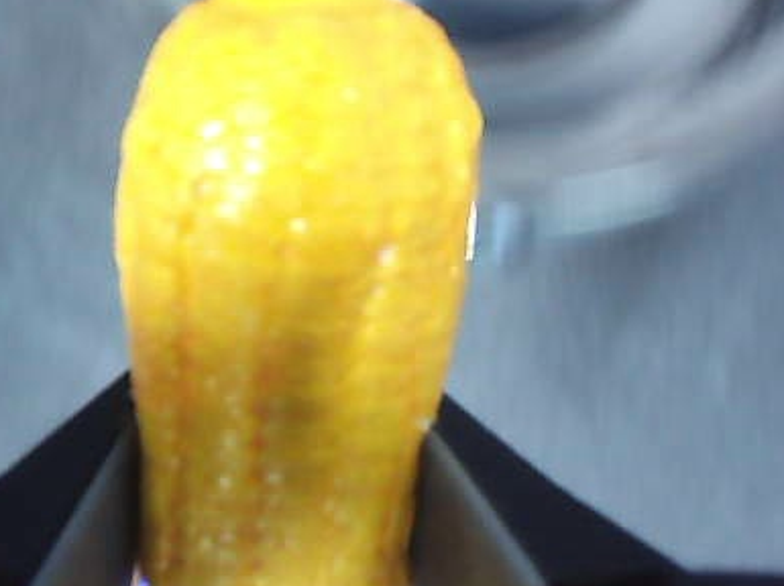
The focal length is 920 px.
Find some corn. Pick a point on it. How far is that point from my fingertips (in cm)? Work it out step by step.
Where the fingertips would meet: at (284, 391), depth ≈ 13.4 cm
Corn: at (302, 135), depth ≈ 9.0 cm
Forward = object depth - fingertip depth = 9.0 - 13.4 = -4.4 cm
Right of the fingertips ≈ 0.2 cm
Down from the fingertips ≈ -3.4 cm
Straight-line distance = √(forward² + right² + down²) = √((-4.4)² + 0.2² + (-3.4)²) = 5.6 cm
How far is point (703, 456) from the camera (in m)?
0.33
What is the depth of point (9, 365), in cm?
37.5
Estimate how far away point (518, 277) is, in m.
0.35
